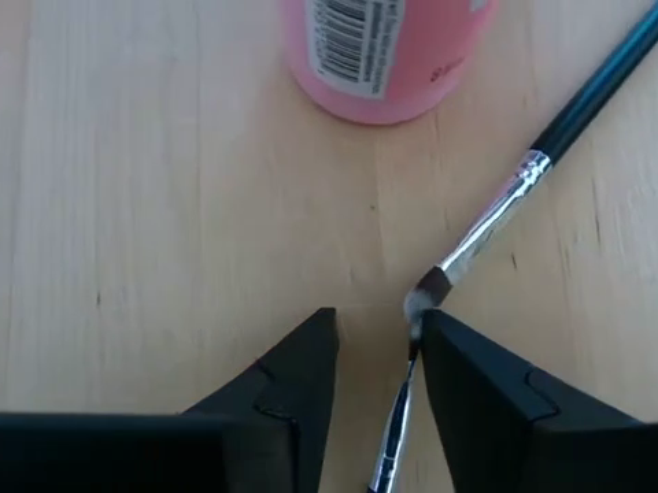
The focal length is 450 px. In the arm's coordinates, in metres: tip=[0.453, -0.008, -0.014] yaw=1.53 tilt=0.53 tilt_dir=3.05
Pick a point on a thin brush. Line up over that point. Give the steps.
Thin brush: at (392, 426)
Going straight down, the gripper lands at: (376, 328)
Gap right in the image ≈ 0.002 m
Gap up in the image ≈ -0.021 m
Image right, in the arm's axes = (cos(yaw), sin(yaw)) = (cos(1.53), sin(1.53)) = (0.041, 0.999)
Image up, in the arm's axes = (-sin(yaw), cos(yaw)) = (-0.999, 0.041)
Move = gap right × image right + gap up × image up = 0.002 × (0.041, 0.999) + (-0.021) × (-0.999, 0.041) = (0.021, 0.001) m
Target = tip + move = (0.453, -0.008) + (0.021, 0.001) = (0.474, -0.007) m
Distance to move = √(0.021² + 0.001²) = 0.021 m
Lined up before moving (within 0.02 m)? 0.021 ≥ 0.02, so no
